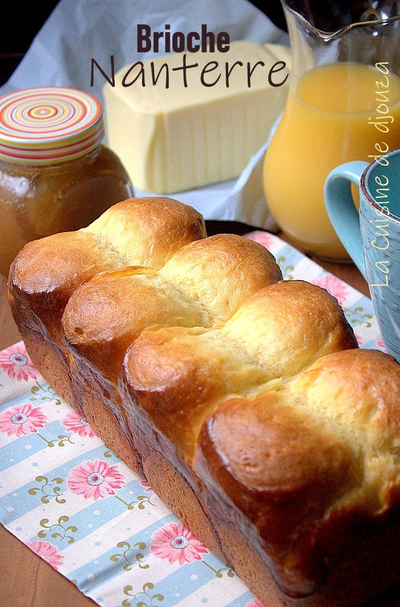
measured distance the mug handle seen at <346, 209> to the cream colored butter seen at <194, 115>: 18.6cm
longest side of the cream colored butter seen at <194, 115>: 13.0cm
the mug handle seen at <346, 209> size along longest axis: 6.0cm
